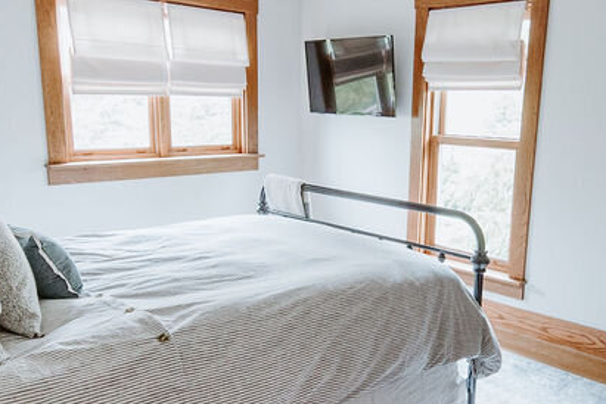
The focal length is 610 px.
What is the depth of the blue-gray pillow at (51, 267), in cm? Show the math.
Edges: (13, 227), (79, 297)
Physical span: about 31.7 cm
Apparent span = sqrt((79 - 13)^2 + (297 - 227)^2) = 96 px
Distance from the camera = focal length * physical span / apparent span = 610 * 31.7 / 96 = 201.4 cm
